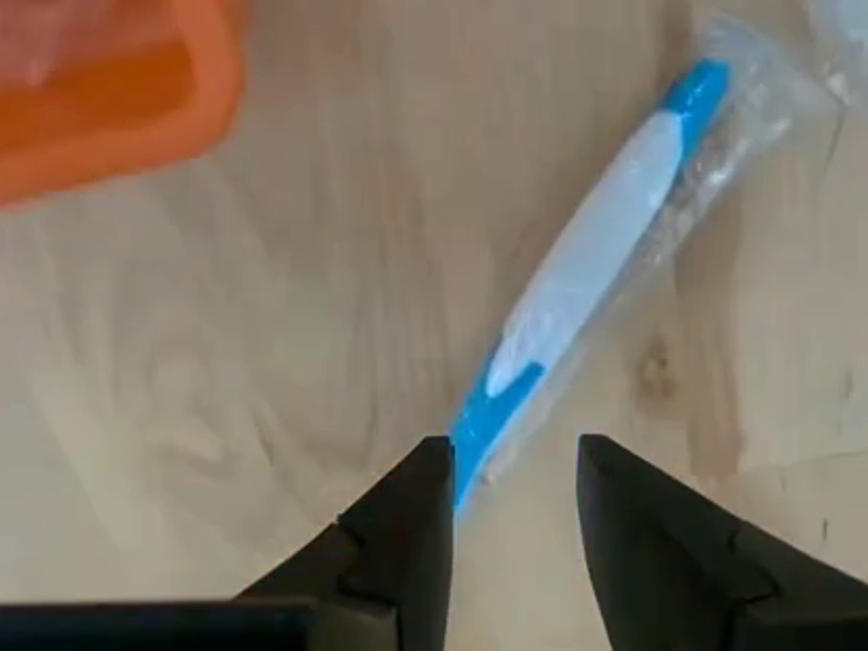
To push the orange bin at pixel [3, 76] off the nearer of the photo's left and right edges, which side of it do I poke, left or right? right
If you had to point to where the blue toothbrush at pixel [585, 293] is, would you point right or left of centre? right
